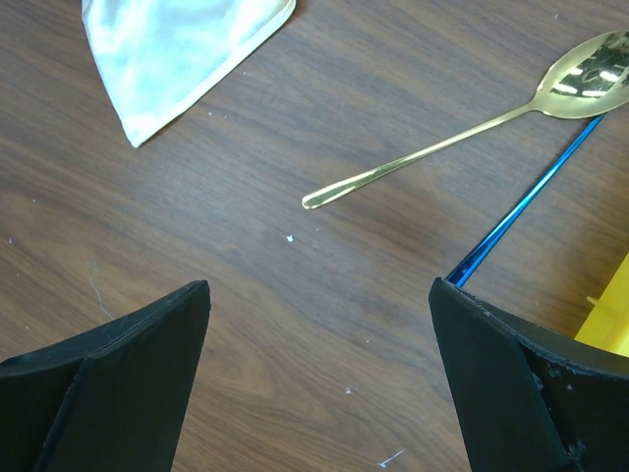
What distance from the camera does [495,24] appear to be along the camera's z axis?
0.23 m

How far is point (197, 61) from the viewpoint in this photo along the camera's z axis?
0.27 metres

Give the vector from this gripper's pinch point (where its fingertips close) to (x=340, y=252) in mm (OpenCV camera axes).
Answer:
(14, -11, 120)

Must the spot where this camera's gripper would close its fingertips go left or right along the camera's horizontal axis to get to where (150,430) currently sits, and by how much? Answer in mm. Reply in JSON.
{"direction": "left", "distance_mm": 43}

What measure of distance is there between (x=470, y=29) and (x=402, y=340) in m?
0.20

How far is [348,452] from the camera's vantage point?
0.29m

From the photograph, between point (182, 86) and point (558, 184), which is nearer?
point (558, 184)

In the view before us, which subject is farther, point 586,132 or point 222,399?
point 222,399

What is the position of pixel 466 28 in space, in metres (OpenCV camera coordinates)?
(0.087, -0.129, 0.230)

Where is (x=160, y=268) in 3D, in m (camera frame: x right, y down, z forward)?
(-0.127, 0.021, 0.303)

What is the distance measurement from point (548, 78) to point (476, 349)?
191 mm

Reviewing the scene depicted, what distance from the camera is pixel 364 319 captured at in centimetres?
27.4

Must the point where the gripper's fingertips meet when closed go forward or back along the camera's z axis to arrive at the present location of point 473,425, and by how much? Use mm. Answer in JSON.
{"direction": "back", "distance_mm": 39}

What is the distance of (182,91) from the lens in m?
0.27

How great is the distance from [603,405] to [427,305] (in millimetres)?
207

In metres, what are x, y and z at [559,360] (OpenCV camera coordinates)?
(0.047, 0.023, 0.075)

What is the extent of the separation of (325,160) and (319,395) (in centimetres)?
17.4

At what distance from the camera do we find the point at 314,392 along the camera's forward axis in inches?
11.52

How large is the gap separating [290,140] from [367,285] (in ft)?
0.37

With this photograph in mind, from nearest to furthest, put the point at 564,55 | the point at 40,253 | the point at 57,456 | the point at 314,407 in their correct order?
the point at 57,456
the point at 564,55
the point at 314,407
the point at 40,253

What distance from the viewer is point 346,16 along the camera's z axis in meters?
0.24

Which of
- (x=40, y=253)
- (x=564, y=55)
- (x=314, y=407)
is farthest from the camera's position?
(x=40, y=253)

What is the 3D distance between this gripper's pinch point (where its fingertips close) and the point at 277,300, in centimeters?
14.3

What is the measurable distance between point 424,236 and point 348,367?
0.362ft

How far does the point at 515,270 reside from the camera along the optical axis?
9.72 inches

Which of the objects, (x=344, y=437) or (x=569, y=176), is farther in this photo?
(x=344, y=437)

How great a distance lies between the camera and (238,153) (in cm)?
27.4
